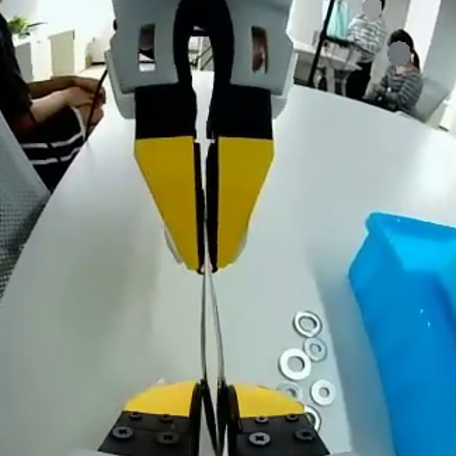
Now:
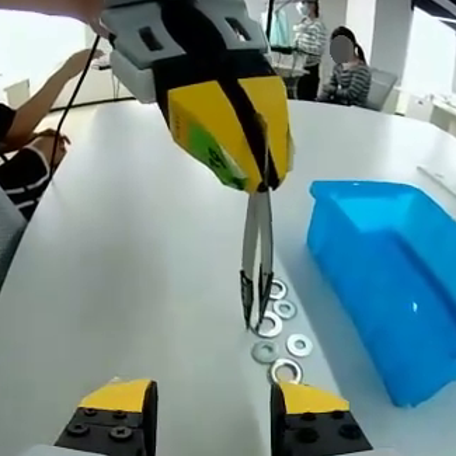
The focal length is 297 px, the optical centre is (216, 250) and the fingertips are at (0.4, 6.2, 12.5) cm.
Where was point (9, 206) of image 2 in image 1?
[30, 173]
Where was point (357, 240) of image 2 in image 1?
[399, 280]
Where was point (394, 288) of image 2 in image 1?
[425, 344]
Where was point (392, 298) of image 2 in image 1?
[421, 355]
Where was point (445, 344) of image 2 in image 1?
out of view
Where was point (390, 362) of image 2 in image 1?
[405, 425]
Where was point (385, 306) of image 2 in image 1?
[412, 363]
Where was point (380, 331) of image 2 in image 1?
[403, 391]
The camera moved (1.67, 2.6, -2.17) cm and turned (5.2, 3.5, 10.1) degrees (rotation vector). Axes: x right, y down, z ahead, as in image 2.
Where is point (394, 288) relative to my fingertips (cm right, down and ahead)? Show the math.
Match in image 1: (425, 344)
Lens distortion: too large to triangulate
Depth ≈ 13.2 cm
Right of the camera ≈ 9.2 cm
Down from the camera ≈ 1.9 cm
From the fingertips = (right, down, depth) − fingertips = (9.2, 1.9, 13.2) − (0.4, 6.2, 12.5) = (8.8, -4.3, 0.7) cm
Between the fingers? no
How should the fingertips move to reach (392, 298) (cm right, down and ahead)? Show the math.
Match in image 1: (421, 355)
Lens distortion: too large to triangulate
Depth ≈ 13.5 cm
Right of the camera ≈ 9.2 cm
Down from the camera ≈ 2.5 cm
From the fingertips = (right, down, depth) − fingertips = (9.2, 2.5, 13.5) − (0.4, 6.2, 12.5) = (8.8, -3.7, 1.0) cm
Between the fingers? no
